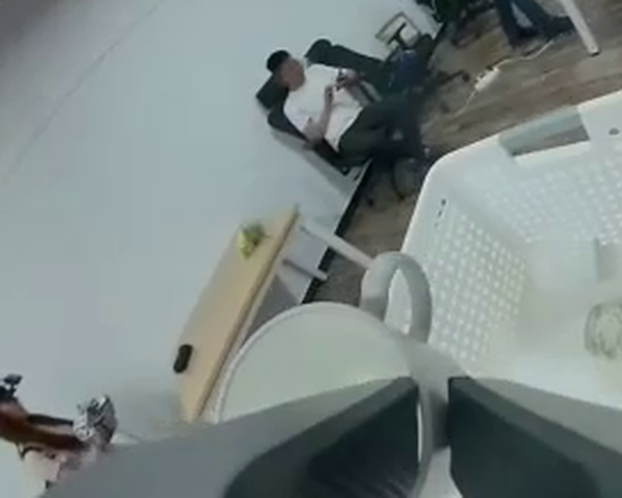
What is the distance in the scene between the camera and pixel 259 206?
2464 millimetres

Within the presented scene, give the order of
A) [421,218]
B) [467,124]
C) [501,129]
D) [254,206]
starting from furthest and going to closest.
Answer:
[254,206] > [467,124] > [501,129] > [421,218]

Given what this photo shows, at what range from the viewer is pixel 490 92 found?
6.592 feet

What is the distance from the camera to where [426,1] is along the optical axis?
8.518 ft

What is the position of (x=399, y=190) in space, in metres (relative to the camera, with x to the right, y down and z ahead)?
(0.585, -0.395, 2.272)

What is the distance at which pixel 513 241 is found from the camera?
0.364 metres

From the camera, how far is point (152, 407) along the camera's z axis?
6.940ft

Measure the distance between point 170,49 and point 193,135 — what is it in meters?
0.633

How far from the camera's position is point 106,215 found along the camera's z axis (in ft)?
6.756

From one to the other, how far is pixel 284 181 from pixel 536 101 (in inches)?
70.12

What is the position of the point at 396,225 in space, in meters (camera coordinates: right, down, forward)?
(0.546, -0.152, 2.189)

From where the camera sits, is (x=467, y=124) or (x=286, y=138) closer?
(x=467, y=124)

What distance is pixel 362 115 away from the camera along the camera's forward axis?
2.131m

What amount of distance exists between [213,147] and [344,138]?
2.882ft

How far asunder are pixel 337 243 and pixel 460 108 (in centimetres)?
150.0

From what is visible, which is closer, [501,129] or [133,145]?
[501,129]

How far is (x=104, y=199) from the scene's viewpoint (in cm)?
205.4

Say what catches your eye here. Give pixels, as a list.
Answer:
- loop handle [399, 295]
